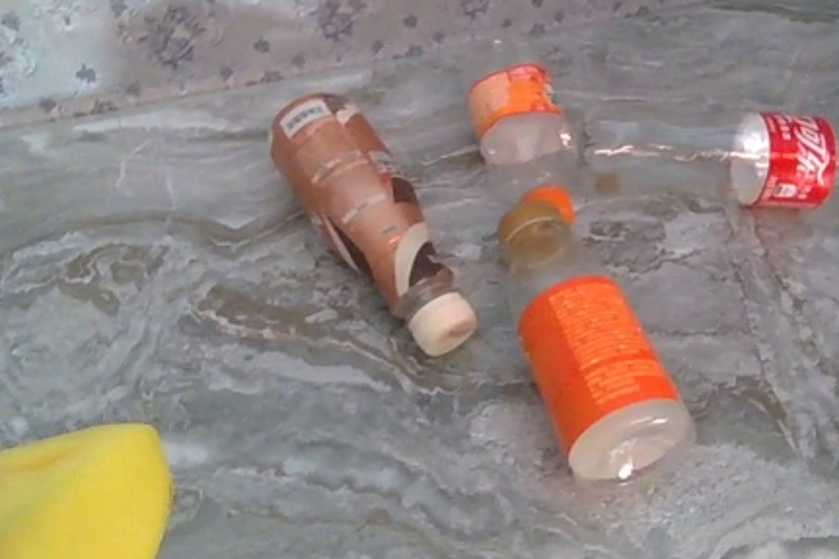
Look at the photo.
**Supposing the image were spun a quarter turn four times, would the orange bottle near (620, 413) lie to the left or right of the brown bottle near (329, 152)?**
right

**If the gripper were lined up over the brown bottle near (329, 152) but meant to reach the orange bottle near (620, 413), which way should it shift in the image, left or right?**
right

